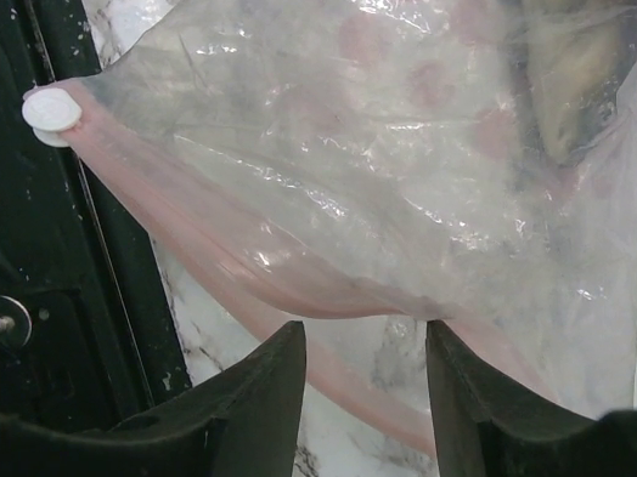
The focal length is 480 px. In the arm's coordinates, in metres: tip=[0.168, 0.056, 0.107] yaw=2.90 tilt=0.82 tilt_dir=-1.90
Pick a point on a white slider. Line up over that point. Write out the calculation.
White slider: pixel (51, 112)
Going straight down, the gripper lands at: (355, 300)
Gap right in the image ≈ -0.092 m
Gap up in the image ≈ 0.067 m
Image right, in the arm's axes = (cos(yaw), sin(yaw)) = (cos(2.90), sin(2.90)) = (-0.971, 0.239)
Image up, in the arm's axes = (-sin(yaw), cos(yaw)) = (-0.239, -0.971)
Move = gap right · image right + gap up · image up = -0.092 · (-0.971, 0.239) + 0.067 · (-0.239, -0.971) = (0.073, -0.087) m
Goal = tip + move = (0.168, 0.056) + (0.073, -0.087) = (0.241, -0.031) m
Distance to move = √(0.073² + (-0.087)²) = 0.114 m
Already lined up (within 0.02 m)? 0.114 ≥ 0.02, so no
